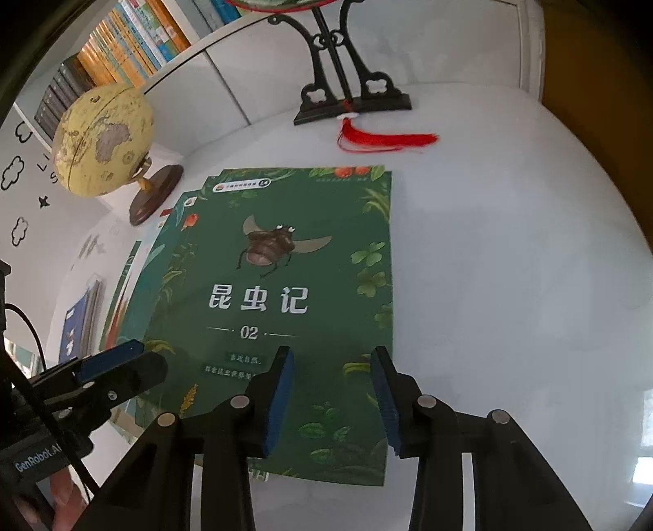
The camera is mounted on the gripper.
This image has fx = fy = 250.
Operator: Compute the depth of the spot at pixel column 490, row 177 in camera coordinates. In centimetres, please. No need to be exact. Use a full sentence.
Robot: The distance from the camera to the spot at pixel column 490, row 177 is 17 cm.
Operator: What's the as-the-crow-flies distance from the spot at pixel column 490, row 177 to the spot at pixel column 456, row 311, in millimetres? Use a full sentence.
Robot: The Euclidean distance from the spot at pixel column 490, row 177 to the spot at pixel column 456, row 311 measures 128 mm.
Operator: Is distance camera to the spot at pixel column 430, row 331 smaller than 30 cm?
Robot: Yes
